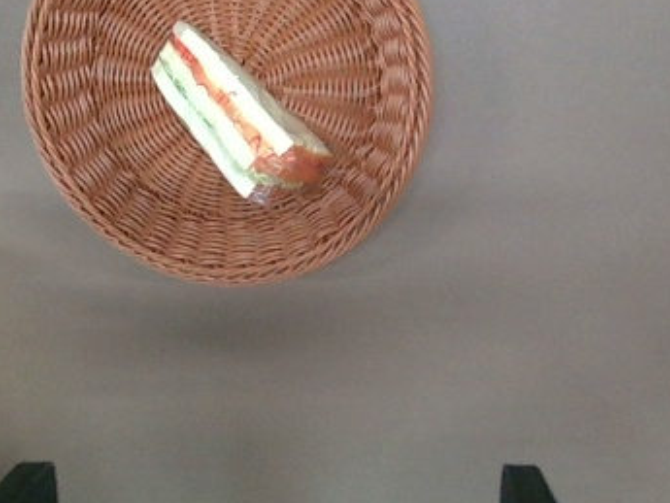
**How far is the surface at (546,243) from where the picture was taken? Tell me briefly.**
In this image, the depth of the surface at (546,243) is roughly 61.8 centimetres.

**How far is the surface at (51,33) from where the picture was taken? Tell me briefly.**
In this image, the depth of the surface at (51,33) is roughly 53.7 centimetres.

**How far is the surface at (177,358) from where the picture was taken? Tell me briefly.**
In this image, the depth of the surface at (177,358) is roughly 65.7 centimetres.

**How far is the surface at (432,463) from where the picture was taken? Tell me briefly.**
In this image, the depth of the surface at (432,463) is roughly 68.2 centimetres.

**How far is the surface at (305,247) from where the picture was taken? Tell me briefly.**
In this image, the depth of the surface at (305,247) is roughly 57.8 centimetres.

